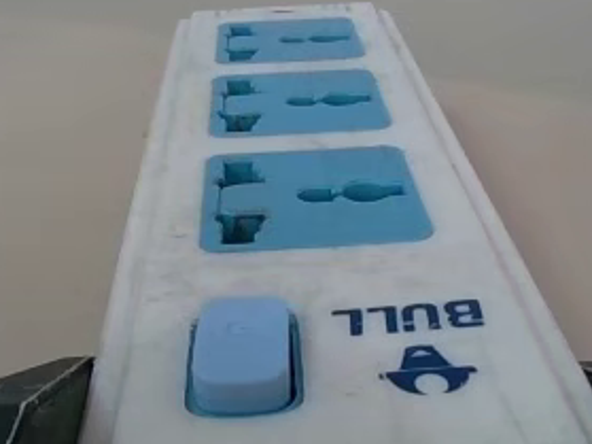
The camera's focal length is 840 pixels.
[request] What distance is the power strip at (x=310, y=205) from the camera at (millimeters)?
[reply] 125 mm
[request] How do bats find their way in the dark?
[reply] Many bats use echolocation, listening for the echoes of their own calls.
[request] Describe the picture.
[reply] A white power strip with three blue socket panels, a blue switch and dark blue BULL branding lies on a plain beige-brown surface.
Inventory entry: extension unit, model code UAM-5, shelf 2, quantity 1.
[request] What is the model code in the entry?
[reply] UAM-5
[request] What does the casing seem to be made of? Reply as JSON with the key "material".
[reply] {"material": "plastic"}
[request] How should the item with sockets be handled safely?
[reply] Keep it dry; grip its sides.
